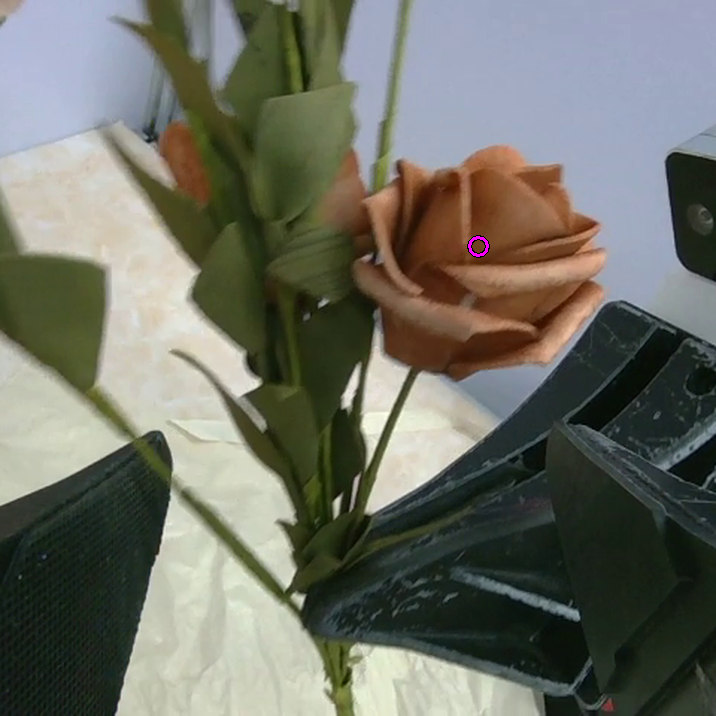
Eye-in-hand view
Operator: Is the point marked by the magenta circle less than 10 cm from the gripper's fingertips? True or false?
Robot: True
